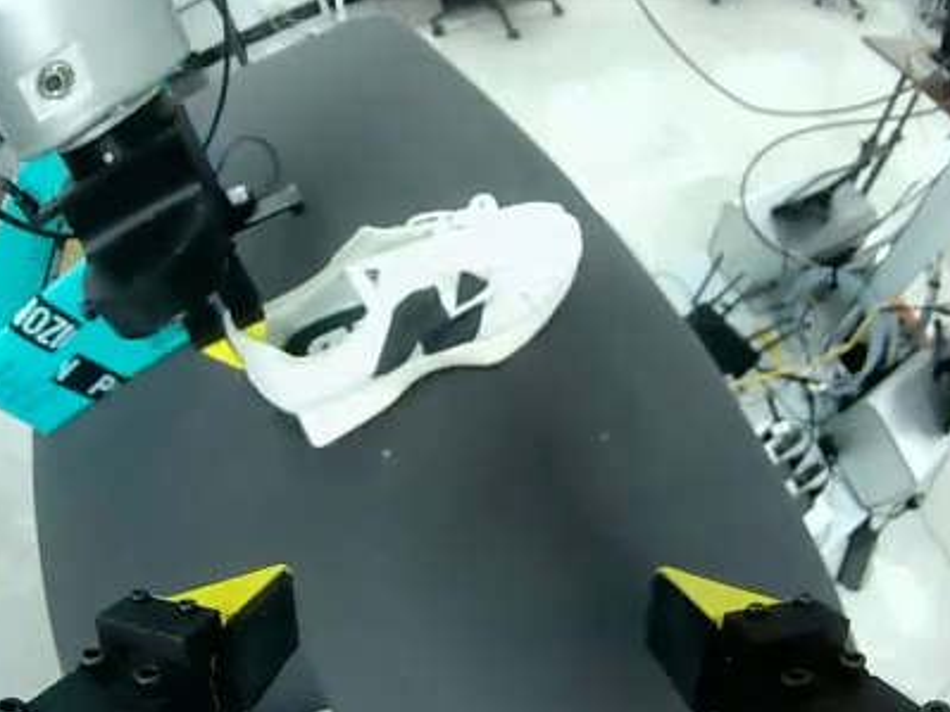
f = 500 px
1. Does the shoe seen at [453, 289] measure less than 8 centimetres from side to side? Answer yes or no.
No.
